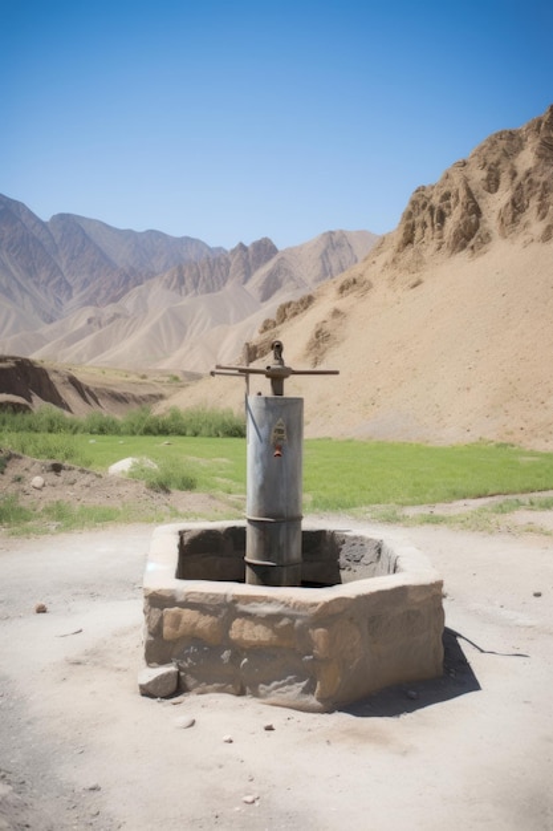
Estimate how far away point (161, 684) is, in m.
5.602
